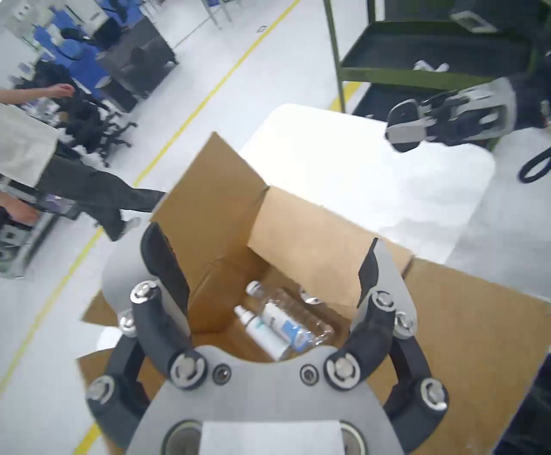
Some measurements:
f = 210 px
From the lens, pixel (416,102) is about 9.5in away.
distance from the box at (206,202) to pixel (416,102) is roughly 11.9in
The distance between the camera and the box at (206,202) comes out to 11.8in.
